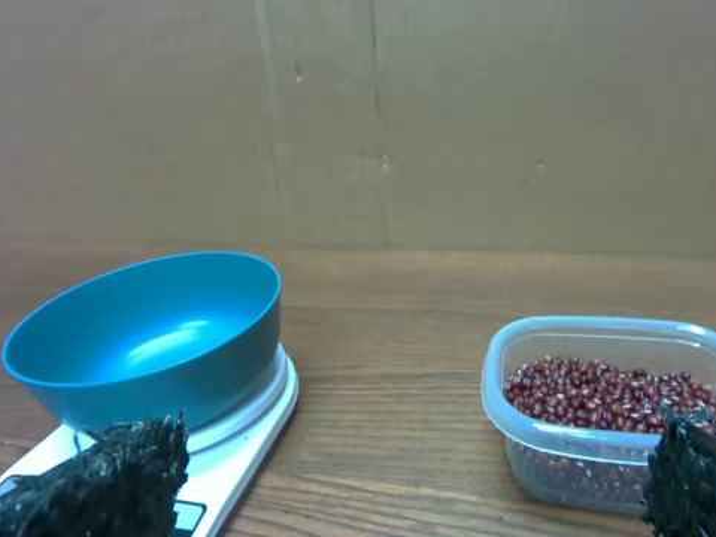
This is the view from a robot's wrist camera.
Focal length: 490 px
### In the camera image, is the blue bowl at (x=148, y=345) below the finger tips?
Nope.

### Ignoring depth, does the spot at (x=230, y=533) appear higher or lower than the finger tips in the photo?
The spot at (x=230, y=533) is lower in the photo.

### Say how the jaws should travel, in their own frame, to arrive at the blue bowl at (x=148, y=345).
It's 221 millimetres to the left, 145 millimetres down and 249 millimetres forward.

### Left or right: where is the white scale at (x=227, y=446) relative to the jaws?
For the white scale at (x=227, y=446), it's left.

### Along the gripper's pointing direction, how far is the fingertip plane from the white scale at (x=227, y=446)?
The white scale at (x=227, y=446) is 164 millimetres ahead.

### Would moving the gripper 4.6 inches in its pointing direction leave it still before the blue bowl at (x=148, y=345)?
Yep.

